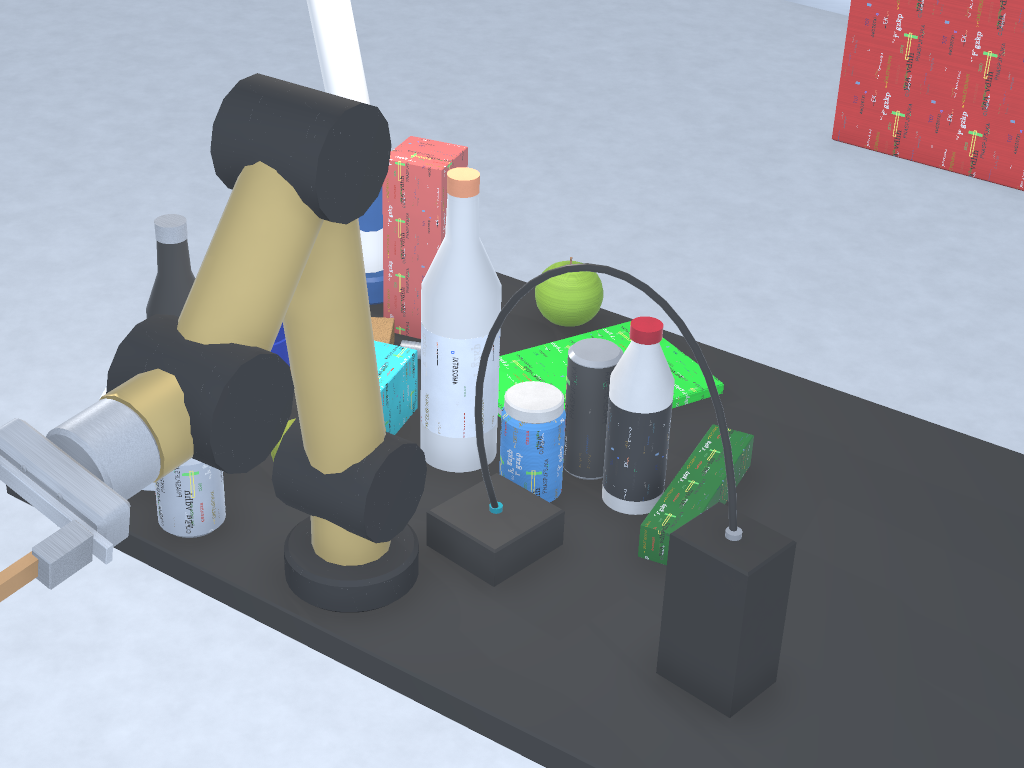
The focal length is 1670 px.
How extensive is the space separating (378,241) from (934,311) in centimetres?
166.5

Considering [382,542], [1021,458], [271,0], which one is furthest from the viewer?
[271,0]

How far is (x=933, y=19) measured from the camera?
3714 millimetres

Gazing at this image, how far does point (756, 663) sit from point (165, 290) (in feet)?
2.170

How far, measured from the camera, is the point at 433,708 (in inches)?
54.45

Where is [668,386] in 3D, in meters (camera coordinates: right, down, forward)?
(0.143, 0.002, 1.527)

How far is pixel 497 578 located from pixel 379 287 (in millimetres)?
538

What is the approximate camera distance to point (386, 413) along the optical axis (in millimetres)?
1655

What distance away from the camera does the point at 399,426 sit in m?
1.697

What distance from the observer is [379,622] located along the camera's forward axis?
4.712 ft

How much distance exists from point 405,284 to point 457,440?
279 millimetres

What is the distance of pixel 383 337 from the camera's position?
1804 millimetres

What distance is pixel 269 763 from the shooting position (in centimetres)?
213.8

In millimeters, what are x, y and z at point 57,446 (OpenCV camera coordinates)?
(-305, 42, 1121)

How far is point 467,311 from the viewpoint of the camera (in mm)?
1546

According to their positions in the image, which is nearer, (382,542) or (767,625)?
(767,625)

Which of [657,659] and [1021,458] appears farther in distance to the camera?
[1021,458]
